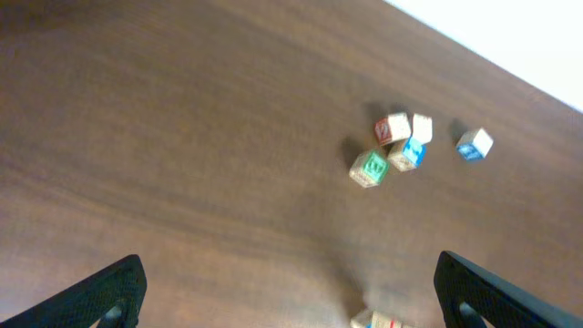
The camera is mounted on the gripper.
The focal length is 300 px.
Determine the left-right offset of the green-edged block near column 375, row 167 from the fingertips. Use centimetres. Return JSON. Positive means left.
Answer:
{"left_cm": -10.1}
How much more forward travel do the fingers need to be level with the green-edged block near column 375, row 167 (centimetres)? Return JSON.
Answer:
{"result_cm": 25.1}
